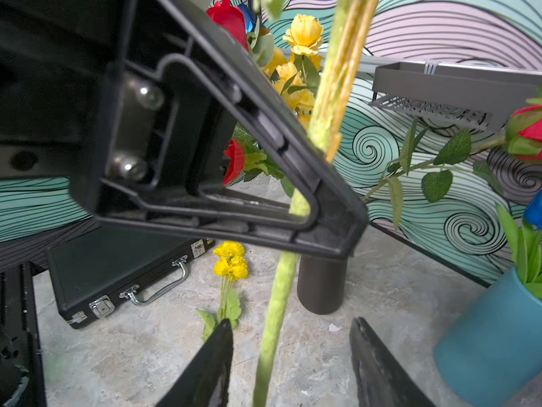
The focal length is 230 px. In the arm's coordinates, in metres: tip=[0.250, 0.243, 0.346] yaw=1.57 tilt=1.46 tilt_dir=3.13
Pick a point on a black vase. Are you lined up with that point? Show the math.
Black vase: pixel (325, 297)
Where the gripper would land if it went straight down: (288, 331)
Error right in the picture ~ 0.082 m
Error up in the picture ~ 0.221 m
Picture right, in the arm's axes = (cos(yaw), sin(yaw)) = (cos(1.57), sin(1.57)) = (0.001, 1.000)
Picture up, in the arm's axes = (-sin(yaw), cos(yaw)) = (-1.000, 0.001)
Move = error right * picture right + error up * picture up = 0.082 * (0.001, 1.000) + 0.221 * (-1.000, 0.001) = (-0.221, 0.082) m
Goal = tip + move = (0.250, 0.243) + (-0.221, 0.082) = (0.029, 0.325) m
Distance to move = sqrt((-0.221)**2 + 0.082**2) = 0.236 m
Lined up (within 0.02 m)? 0.236 >= 0.02, so no
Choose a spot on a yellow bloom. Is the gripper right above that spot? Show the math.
Yellow bloom: pixel (303, 36)
Where the gripper would land if it went straight down: (288, 331)
Error right in the picture ~ 0.015 m
Error up in the picture ~ 0.326 m
Picture right, in the arm's axes = (cos(yaw), sin(yaw)) = (cos(1.57), sin(1.57)) = (0.001, 1.000)
Picture up, in the arm's axes = (-sin(yaw), cos(yaw)) = (-1.000, 0.001)
Move = error right * picture right + error up * picture up = 0.015 * (0.001, 1.000) + 0.326 * (-1.000, 0.001) = (-0.326, 0.015) m
Goal = tip + move = (0.250, 0.243) + (-0.326, 0.015) = (-0.076, 0.258) m
Distance to move = sqrt((-0.326)**2 + 0.015**2) = 0.326 m
Lined up (within 0.02 m)? 0.326 >= 0.02, so no
